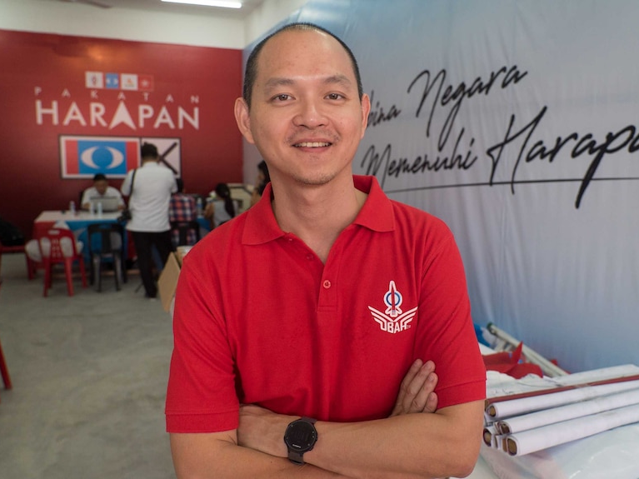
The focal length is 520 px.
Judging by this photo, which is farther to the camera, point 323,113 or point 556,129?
point 556,129

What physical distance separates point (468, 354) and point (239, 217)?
667mm

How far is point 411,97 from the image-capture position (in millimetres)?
3809

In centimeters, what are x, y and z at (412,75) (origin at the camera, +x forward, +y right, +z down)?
(380, 69, -121)

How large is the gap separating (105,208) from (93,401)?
425 centimetres

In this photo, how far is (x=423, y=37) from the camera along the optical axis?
3628mm

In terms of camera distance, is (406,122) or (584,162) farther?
(406,122)

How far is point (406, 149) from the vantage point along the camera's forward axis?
3861 millimetres

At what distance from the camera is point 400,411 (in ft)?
3.90

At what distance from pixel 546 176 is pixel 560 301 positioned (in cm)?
60

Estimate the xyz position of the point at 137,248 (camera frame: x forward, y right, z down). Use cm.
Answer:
(598, -209, 11)

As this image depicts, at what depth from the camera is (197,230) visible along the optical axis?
6.59m

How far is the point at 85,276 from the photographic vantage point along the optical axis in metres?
6.57

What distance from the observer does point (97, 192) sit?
7.46 meters

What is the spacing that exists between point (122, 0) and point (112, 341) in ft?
19.0

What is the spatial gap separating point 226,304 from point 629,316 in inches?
66.3

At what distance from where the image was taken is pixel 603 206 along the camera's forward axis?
7.01 ft

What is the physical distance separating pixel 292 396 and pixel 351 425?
0.16 meters

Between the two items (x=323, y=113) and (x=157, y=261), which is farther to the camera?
(x=157, y=261)

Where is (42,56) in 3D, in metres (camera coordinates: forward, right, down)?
(8.09, -4.30, -2.84)

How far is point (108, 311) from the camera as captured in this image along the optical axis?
17.9 ft

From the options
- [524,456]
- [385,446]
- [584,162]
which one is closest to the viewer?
[385,446]

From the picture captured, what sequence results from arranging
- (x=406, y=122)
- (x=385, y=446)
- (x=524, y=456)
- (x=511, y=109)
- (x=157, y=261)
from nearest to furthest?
(x=385, y=446), (x=524, y=456), (x=511, y=109), (x=406, y=122), (x=157, y=261)
